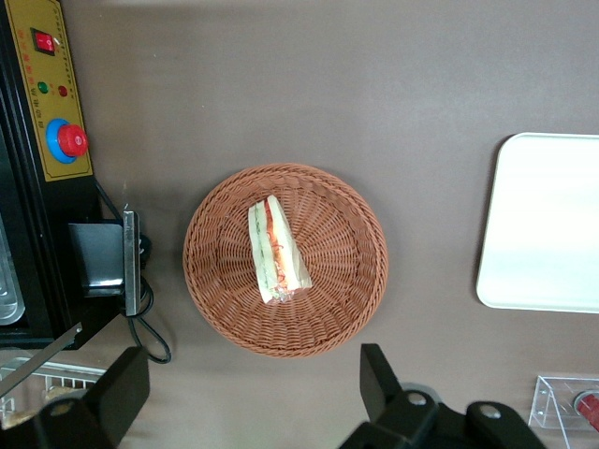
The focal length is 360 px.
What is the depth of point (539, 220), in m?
0.537
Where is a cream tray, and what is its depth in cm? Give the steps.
Location: (543, 224)
Opposite edges: (537, 309), (543, 134)
Size in the image = sqrt((543 - 537)**2 + (309 - 134)**2) = 175 px
Actual size ~ 26.9 cm
Depth = focal length * actual size / size in the image = 360 * 26.9 / 175 = 55.3 cm
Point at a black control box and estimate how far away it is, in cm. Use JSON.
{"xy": [55, 112], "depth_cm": 46.6}
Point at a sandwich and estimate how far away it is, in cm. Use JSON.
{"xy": [274, 251], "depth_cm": 47.3}
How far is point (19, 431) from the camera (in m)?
0.097
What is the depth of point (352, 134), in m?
0.522
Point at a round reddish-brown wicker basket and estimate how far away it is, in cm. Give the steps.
Location: (346, 281)
Opposite edges: (182, 260), (387, 260)
Size in the image = 387 - 182 = 205 px
Actual size ~ 29.2 cm
Depth = focal length * actual size / size in the image = 360 * 29.2 / 205 = 51.3 cm
